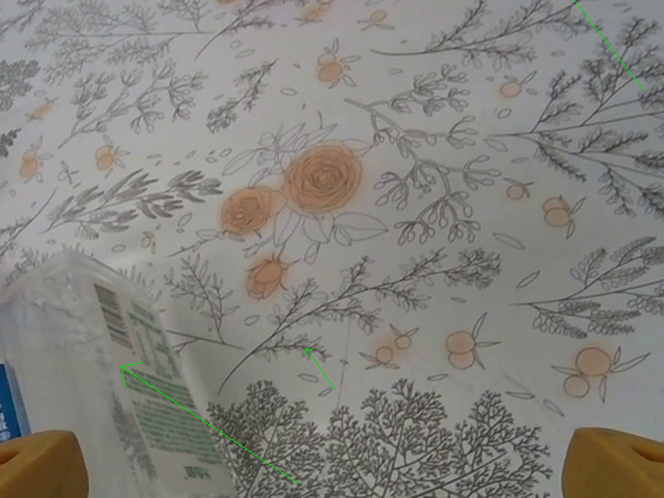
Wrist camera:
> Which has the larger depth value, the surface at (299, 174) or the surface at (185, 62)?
the surface at (185, 62)
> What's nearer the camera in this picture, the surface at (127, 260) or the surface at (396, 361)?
the surface at (396, 361)
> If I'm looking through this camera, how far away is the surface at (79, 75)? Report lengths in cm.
approx. 36.0 cm
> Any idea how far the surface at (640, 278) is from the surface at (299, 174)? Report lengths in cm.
approx. 15.5 cm
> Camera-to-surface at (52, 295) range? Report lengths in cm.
approx. 21.2 cm
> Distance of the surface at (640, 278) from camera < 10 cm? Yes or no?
no
